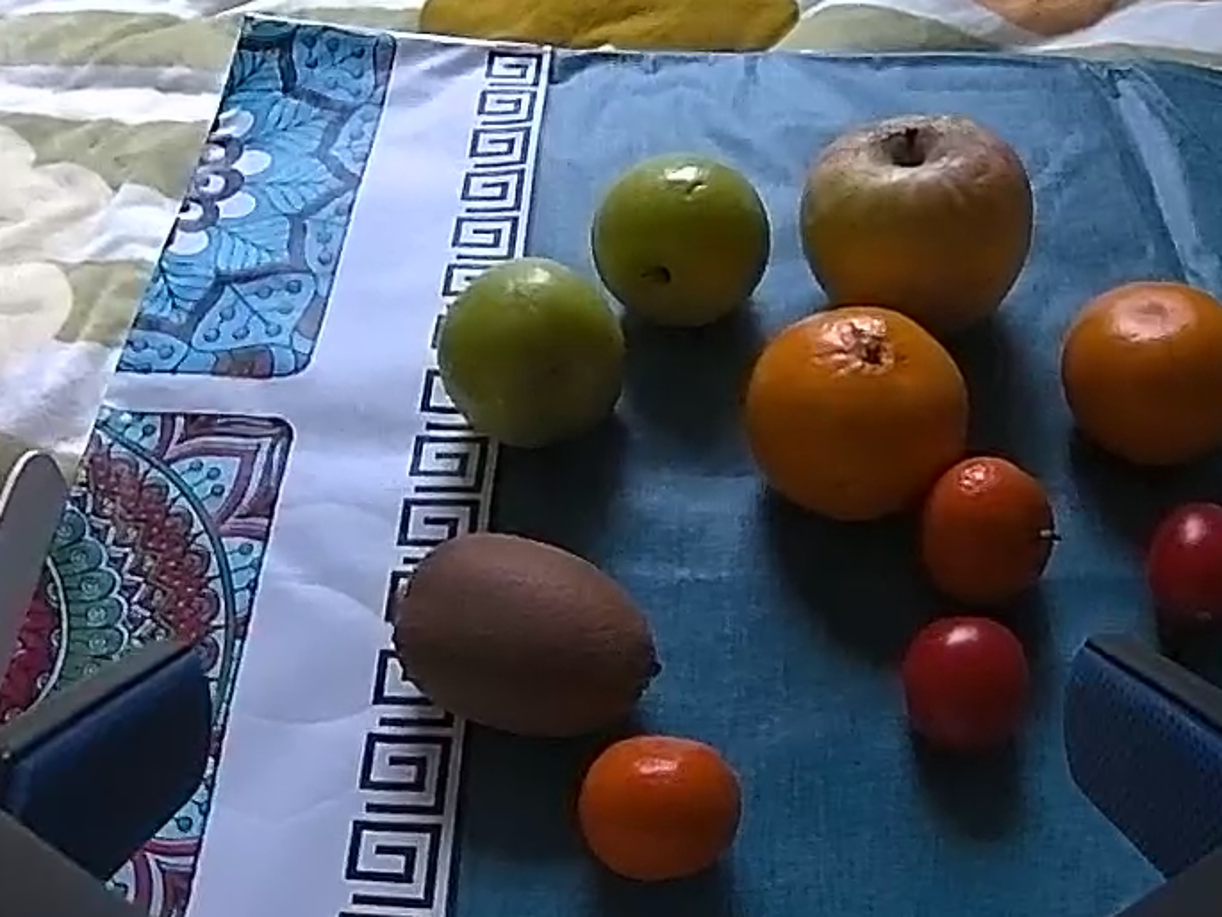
[request] If the image were rotated by 180 degrees, would the brown kiwi lie to the left or right of the yellow-red apple?
[reply] right
[request] To reach the yellow-red apple from the image centre, should the gripper move away from or towards the image's right edge?
[reply] towards
